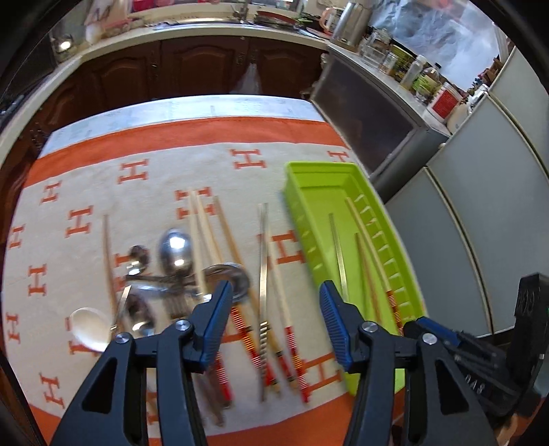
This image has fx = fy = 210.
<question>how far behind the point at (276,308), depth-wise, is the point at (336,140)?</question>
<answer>approx. 6.8 inches</answer>
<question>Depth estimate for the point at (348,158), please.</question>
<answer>approx. 14.4 inches</answer>
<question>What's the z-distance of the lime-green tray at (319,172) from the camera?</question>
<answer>approx. 11.1 inches</answer>
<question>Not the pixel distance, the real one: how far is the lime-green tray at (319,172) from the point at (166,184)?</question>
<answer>approx. 8.2 inches</answer>
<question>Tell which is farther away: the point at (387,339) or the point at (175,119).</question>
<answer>the point at (175,119)</answer>
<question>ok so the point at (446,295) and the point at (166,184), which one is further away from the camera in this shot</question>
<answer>the point at (446,295)</answer>
